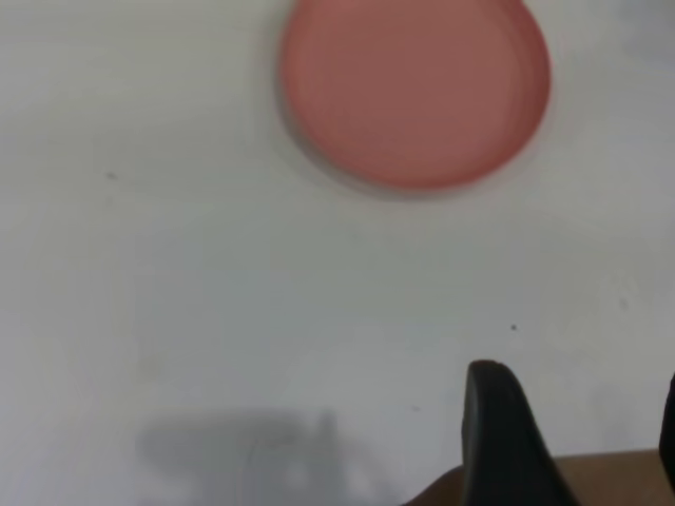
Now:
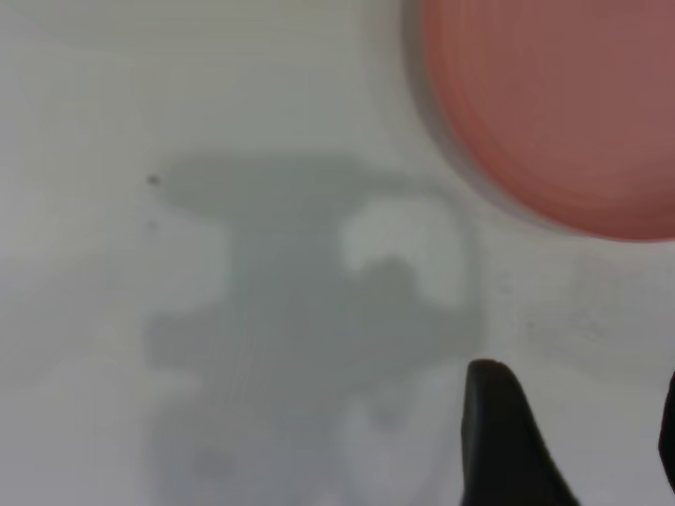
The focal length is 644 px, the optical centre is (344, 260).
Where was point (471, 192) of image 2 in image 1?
[337, 180]
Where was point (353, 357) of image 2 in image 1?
[261, 292]
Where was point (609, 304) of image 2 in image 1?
[436, 249]
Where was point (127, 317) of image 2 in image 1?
[97, 268]
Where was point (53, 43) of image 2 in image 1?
[58, 97]
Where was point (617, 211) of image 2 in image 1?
[433, 187]
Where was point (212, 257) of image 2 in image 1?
[159, 226]
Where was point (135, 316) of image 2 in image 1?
[104, 267]
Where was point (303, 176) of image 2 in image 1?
[222, 172]
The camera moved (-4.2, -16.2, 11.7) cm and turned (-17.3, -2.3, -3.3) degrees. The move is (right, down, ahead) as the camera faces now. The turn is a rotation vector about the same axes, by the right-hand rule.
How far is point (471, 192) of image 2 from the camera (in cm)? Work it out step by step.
In image 1: (337, 180)
Lens distortion: small
Corrected for the turn = (337, 180) rotated by (17.3, 2.3, 3.3) degrees = (375, -31)
Disparity in y = -31 - 192 = -223 px
Pixels from centre = -31 - 260 = -291 px
Depth = (focal length * move down - pixels from centre * move ahead) / disparity = (644 * (-16.2) - (-291) * 11.7) / (-223) = (-10432.8 - (-3404.7)) / (-223) = -7028.1 / (-223) = 31.5 cm
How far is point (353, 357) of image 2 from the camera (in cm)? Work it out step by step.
In image 1: (261, 292)
Lens distortion: small
Corrected for the turn = (261, 292) rotated by (17.3, 2.3, 3.3) degrees = (289, 90)
Disparity in y = 90 - 357 = -267 px
Pixels from centre = 90 - 260 = -170 px
Depth = (focal length * move down - pixels from centre * move ahead) / disparity = (644 * (-16.2) - (-170) * 11.7) / (-267) = (-10432.8 - (-1989)) / (-267) = -8443.8 / (-267) = 31.6 cm
